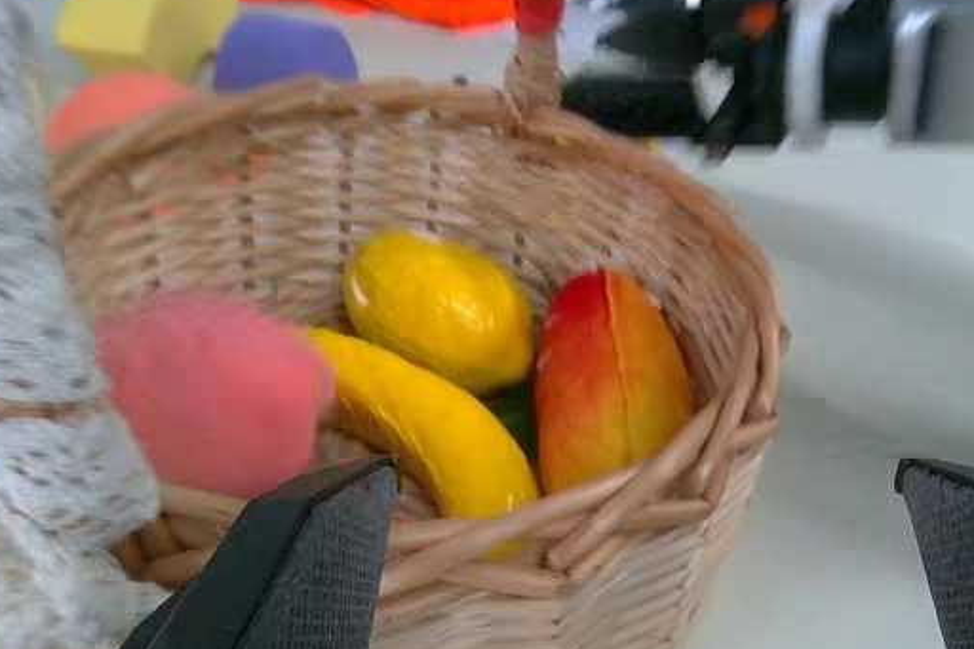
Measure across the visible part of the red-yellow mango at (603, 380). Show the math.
Physical size ≈ 4.8 cm
Endpoints: (535, 384), (691, 376)
Size in the image = sqrt((691 - 535)^2 + (384 - 376)^2) = 156 px
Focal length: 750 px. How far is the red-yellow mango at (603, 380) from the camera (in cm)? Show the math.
Distance = focal length * physical size / size in the image = 750 * 4.8 / 156 = 23.1 cm
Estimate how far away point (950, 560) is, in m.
0.091
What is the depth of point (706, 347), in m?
0.226
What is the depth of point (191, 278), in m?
0.239
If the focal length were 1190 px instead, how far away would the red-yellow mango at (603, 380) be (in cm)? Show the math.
Distance = focal length * physical size / size in the image = 1190 * 4.8 / 156 = 36.6 cm
